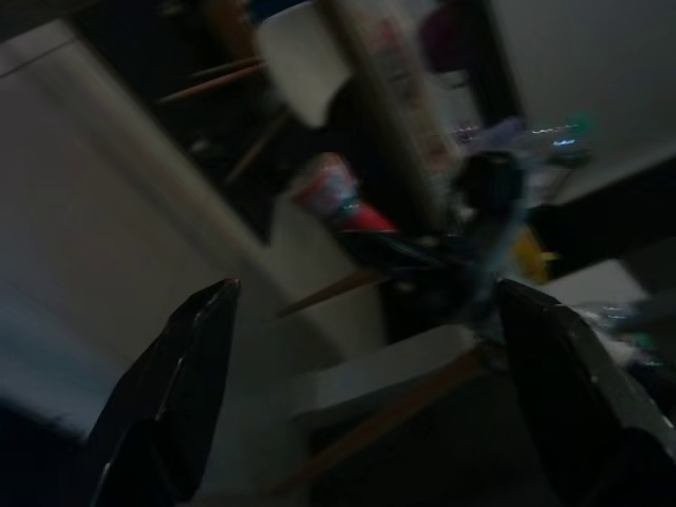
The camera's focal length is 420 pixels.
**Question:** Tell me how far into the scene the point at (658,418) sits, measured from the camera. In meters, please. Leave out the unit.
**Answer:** 0.066

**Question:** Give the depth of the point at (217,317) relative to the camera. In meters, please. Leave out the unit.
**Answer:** 0.094

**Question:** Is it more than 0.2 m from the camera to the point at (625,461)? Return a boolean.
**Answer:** false

